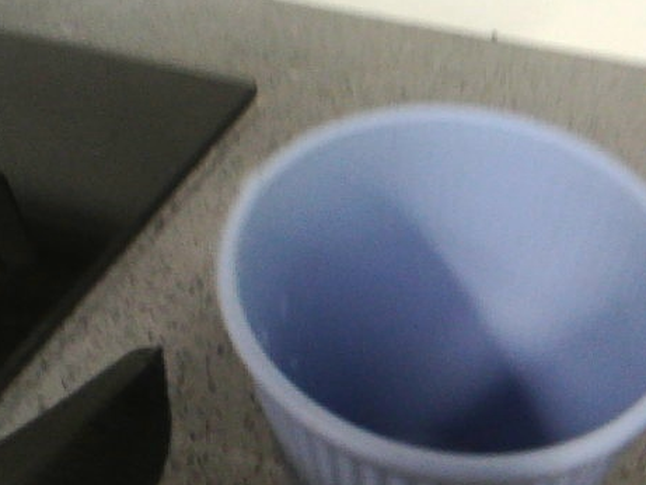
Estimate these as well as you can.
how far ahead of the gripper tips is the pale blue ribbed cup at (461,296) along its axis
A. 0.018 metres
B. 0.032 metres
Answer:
B.
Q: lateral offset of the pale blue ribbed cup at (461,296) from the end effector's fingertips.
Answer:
0.008 metres to the right
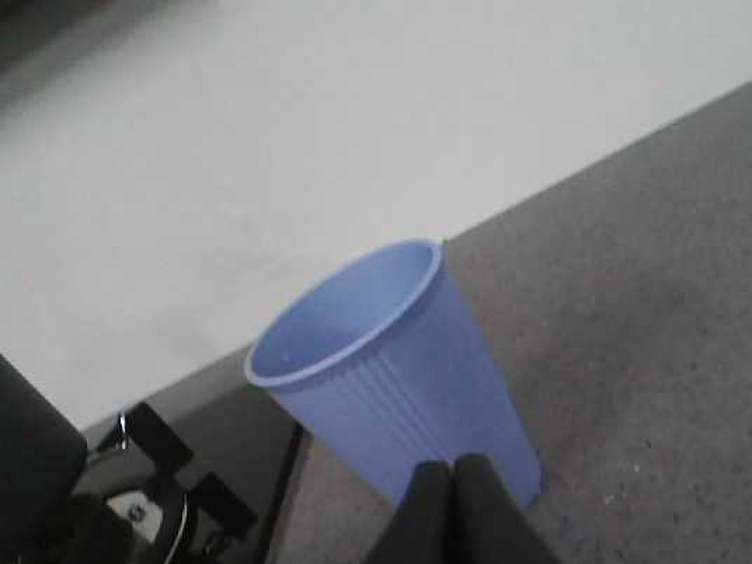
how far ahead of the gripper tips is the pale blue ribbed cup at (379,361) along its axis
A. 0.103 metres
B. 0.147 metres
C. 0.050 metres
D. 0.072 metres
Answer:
A.
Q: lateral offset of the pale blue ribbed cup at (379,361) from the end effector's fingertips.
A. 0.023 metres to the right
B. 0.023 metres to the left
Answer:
B.
